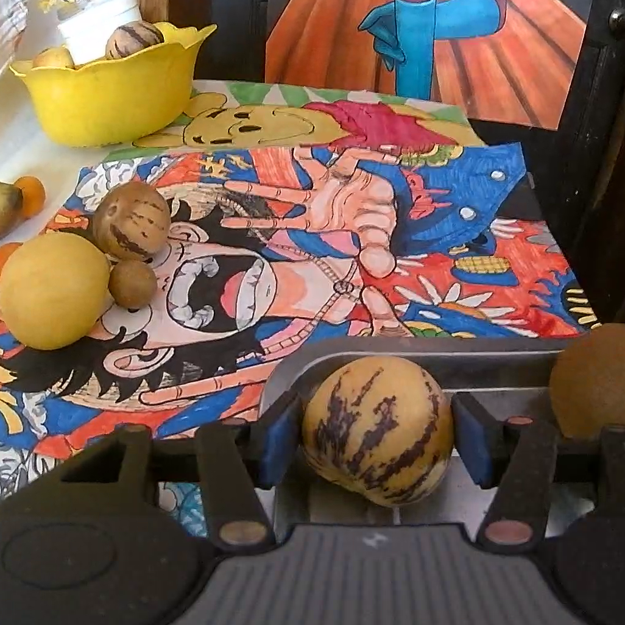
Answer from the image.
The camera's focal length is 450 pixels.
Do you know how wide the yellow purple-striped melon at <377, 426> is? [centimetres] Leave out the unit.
4.6

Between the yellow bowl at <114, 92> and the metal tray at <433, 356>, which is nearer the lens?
metal tray

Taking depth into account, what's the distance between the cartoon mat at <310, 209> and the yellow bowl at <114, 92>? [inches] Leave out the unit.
8.6

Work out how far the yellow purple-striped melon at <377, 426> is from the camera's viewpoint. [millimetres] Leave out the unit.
120

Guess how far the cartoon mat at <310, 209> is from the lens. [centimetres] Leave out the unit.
30.5

